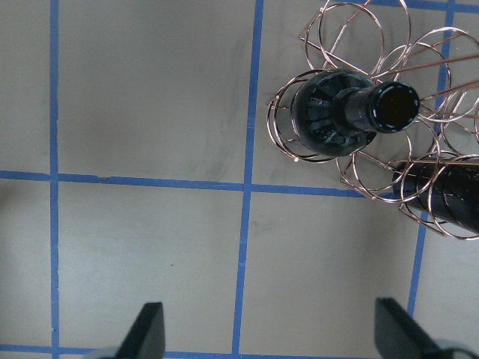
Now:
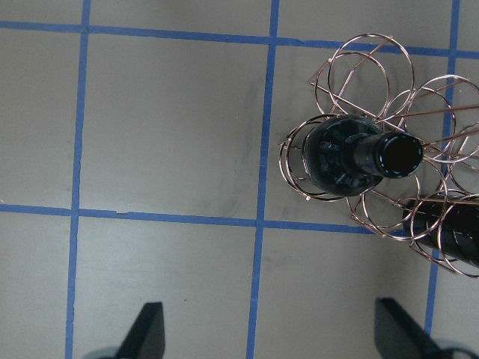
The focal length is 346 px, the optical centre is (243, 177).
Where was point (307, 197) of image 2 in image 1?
[296, 159]
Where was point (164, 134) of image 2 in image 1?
[145, 93]
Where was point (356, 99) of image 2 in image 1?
[349, 56]
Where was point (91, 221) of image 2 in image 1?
[72, 186]
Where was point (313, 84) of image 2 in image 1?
[304, 40]
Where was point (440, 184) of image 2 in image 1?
[433, 145]
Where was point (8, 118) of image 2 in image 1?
out of view
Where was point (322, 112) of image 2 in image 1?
[312, 68]
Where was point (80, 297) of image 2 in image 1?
[64, 263]
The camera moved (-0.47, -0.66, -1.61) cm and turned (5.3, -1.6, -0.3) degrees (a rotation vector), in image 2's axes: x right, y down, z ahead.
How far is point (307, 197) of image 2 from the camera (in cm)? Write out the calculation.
In image 1: (296, 159)
Lens distortion: small
Corrected for the turn = (296, 159) rotated by (-5.3, 1.6, 0.3) degrees = (306, 191)
Shift in y = 191 − 197 = -6 px, too small to triangulate
Depth ≈ 38.0 cm
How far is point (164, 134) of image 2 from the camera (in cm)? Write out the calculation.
In image 1: (145, 93)
Lens distortion: small
Corrected for the turn = (145, 93) rotated by (-5.3, 1.6, 0.3) degrees = (157, 126)
Shift in y = 126 − 134 = -8 px, too small to triangulate
Depth ≈ 45.2 cm
